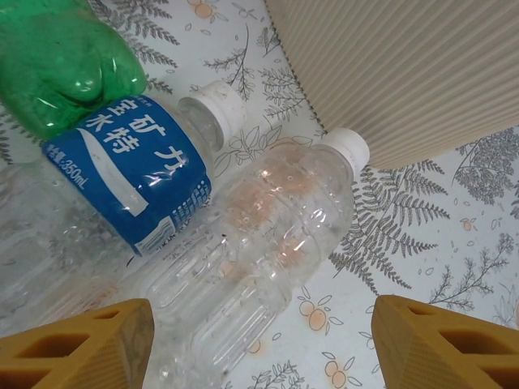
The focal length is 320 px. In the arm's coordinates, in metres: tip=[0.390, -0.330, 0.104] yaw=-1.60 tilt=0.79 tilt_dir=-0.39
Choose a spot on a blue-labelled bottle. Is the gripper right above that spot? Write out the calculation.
Blue-labelled bottle: at (138, 178)
Spot straight below the gripper: (208, 301)
Offset right in the picture ≈ -0.039 m
Offset up in the picture ≈ 0.048 m
Picture right, in the arm's axes = (cos(yaw), sin(yaw)) = (cos(-1.60), sin(-1.60)) = (-0.029, -1.000)
Picture up, in the arm's axes = (-sin(yaw), cos(yaw)) = (1.000, -0.029)
Move = offset right × picture right + offset up × picture up = -0.039 × (-0.029, -1.000) + 0.048 × (1.000, -0.029) = (0.049, 0.038) m
Target = tip + move = (0.390, -0.330) + (0.049, 0.038) = (0.439, -0.292) m
Length of the move = √(0.049² + 0.038²) = 0.062 m
Lined up (within 0.02 m)? 0.062 ≥ 0.02, so no
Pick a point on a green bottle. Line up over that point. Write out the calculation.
Green bottle: at (65, 73)
Spot straight below the gripper: (208, 301)
Offset right in the picture ≈ -0.073 m
Offset up in the picture ≈ 0.095 m
Picture right, in the arm's axes = (cos(yaw), sin(yaw)) = (cos(-1.60), sin(-1.60)) = (-0.029, -1.000)
Picture up, in the arm's axes = (-sin(yaw), cos(yaw)) = (1.000, -0.029)
Move = offset right × picture right + offset up × picture up = -0.073 × (-0.029, -1.000) + 0.095 × (1.000, -0.029) = (0.097, 0.070) m
Target = tip + move = (0.390, -0.330) + (0.097, 0.070) = (0.487, -0.260) m
Length of the move = √(0.097² + 0.070²) = 0.120 m
Lined up before the move (within 0.02 m)? 0.120 ≥ 0.02, so no
